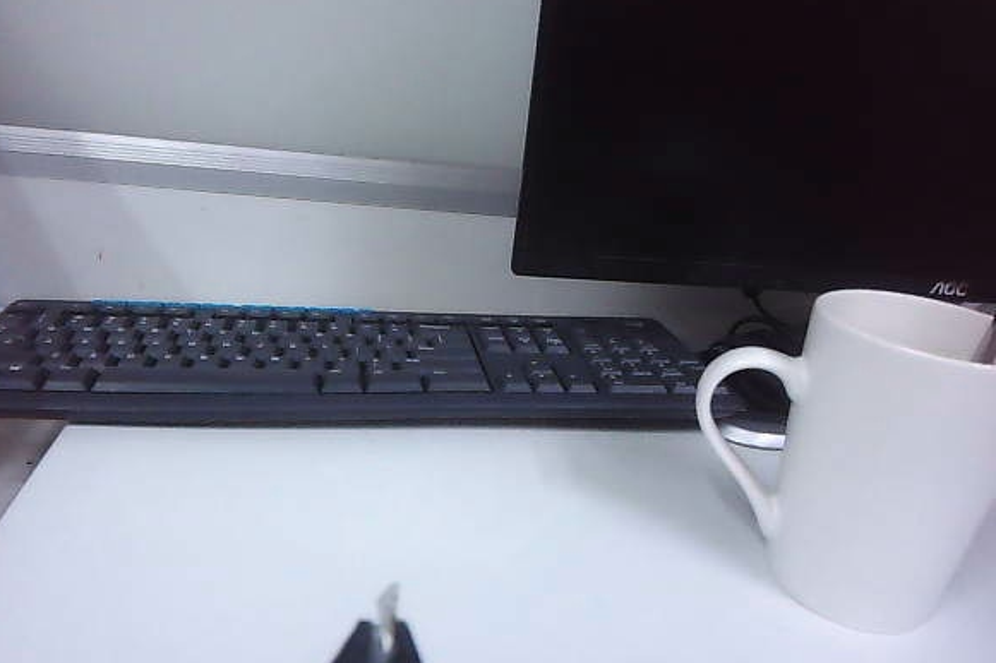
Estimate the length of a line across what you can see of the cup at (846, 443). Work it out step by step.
Actual size ≈ 13.7 cm
Edges: (846, 292), (846, 624)
Apparent size = 624 − 292 = 332 px
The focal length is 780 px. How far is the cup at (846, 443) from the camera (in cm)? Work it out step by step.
Depth = focal length × actual size / apparent size = 780 × 13.7 / 332 = 32.2 cm
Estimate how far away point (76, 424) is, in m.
0.393
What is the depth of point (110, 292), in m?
0.606
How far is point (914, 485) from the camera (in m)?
0.287
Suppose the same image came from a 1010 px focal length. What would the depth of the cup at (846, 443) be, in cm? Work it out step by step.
Depth = focal length × actual size / apparent size = 1010 × 13.7 / 332 = 41.7 cm
